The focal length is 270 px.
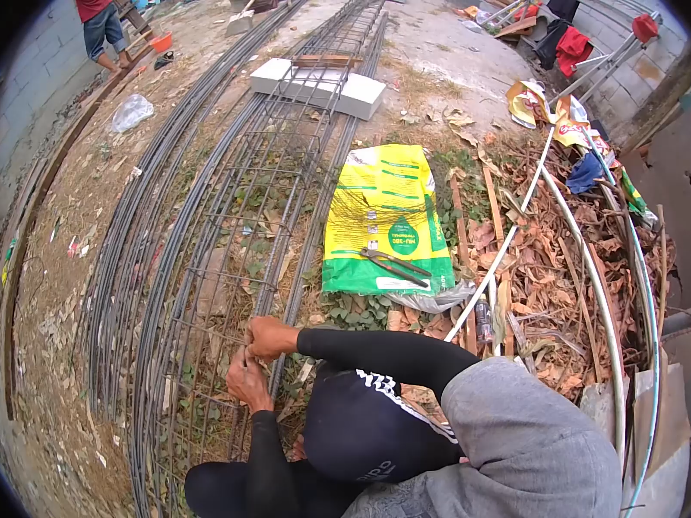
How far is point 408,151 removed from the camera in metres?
0.79

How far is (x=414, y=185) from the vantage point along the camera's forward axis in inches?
32.06

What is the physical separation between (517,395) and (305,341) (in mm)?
313

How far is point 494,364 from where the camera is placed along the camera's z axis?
264 millimetres

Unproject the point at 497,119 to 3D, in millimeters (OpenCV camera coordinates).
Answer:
(744, -711, 1030)

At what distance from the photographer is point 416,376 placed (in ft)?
1.16

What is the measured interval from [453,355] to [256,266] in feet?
1.89

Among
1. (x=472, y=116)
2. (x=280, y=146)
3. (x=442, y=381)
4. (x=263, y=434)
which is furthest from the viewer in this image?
(x=472, y=116)

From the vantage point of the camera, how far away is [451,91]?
1.07 metres

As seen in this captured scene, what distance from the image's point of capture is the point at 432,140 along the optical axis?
94.4 cm

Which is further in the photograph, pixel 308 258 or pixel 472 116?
pixel 472 116

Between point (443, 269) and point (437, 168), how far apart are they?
0.38 metres

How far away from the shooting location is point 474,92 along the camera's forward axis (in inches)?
43.05

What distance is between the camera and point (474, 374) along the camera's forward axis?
0.879 feet

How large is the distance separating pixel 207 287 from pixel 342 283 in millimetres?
402

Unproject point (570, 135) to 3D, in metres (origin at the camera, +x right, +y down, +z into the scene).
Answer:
(1.084, -0.631, 0.830)

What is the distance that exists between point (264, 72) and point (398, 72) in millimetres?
668

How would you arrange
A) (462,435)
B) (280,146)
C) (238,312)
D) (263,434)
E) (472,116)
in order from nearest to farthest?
(462,435) < (263,434) < (238,312) < (280,146) < (472,116)

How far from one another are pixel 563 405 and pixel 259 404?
489mm

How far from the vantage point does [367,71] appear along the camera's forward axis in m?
1.07

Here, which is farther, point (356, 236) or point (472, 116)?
point (472, 116)

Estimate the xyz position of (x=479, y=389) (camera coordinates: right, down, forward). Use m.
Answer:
(0.149, 0.144, 0.241)

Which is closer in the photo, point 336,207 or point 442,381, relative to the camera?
point 442,381
